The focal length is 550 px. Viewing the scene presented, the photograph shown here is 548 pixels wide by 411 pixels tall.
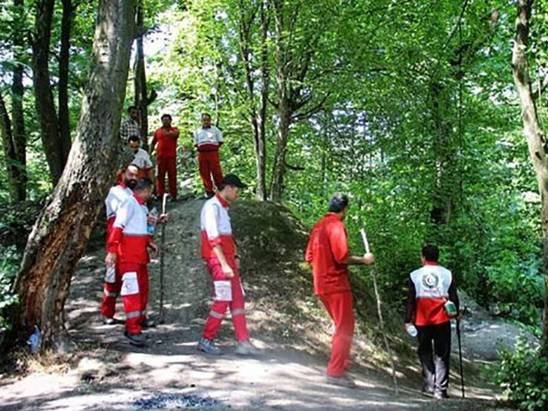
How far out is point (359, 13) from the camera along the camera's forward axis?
977cm

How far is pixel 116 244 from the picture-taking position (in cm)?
648

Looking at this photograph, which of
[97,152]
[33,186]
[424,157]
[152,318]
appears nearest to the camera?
[97,152]

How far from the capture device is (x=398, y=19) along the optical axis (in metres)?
11.9

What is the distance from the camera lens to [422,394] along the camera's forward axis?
7122mm

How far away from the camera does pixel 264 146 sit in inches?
597

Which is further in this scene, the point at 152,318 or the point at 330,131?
the point at 330,131

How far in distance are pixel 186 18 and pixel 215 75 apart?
74.0 inches

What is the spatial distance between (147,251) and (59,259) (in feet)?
3.69

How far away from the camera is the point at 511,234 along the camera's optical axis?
14.1m

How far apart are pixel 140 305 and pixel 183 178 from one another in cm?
1423

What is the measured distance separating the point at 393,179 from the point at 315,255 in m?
7.85

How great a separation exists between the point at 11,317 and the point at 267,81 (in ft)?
33.7

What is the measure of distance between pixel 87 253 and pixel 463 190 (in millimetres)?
8983

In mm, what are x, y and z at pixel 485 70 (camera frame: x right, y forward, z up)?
(5431, 14298, 3458)

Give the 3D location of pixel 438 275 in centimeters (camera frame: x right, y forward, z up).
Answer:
(209, 709, -89)

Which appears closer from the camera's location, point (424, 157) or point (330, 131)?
point (424, 157)

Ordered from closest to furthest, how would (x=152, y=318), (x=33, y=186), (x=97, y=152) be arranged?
(x=97, y=152), (x=152, y=318), (x=33, y=186)

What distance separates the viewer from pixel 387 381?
7.64 m

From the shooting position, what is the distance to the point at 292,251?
1037 cm

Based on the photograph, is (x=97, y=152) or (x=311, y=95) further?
(x=311, y=95)

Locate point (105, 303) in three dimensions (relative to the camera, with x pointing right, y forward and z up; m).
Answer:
(-2.28, 7.46, -1.33)

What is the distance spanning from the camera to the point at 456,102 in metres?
13.6
